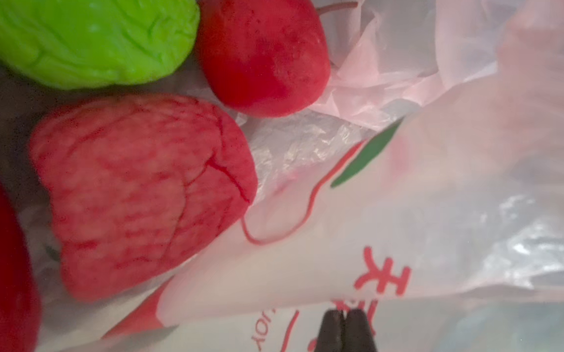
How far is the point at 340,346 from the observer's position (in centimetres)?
8.0

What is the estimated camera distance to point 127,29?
0.093 metres

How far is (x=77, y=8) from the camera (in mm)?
85

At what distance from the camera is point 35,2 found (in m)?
0.083

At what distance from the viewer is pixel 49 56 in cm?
9.3

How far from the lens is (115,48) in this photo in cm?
9.5

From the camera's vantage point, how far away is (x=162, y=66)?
0.352ft
